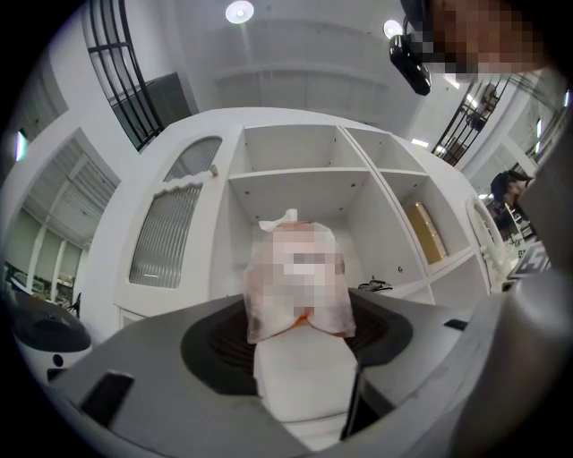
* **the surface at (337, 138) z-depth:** 48.3cm
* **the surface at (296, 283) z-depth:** 6.1cm
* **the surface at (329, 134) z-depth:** 50.6cm
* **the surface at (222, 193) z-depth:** 26.8cm
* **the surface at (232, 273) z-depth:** 27.5cm
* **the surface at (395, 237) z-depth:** 27.1cm
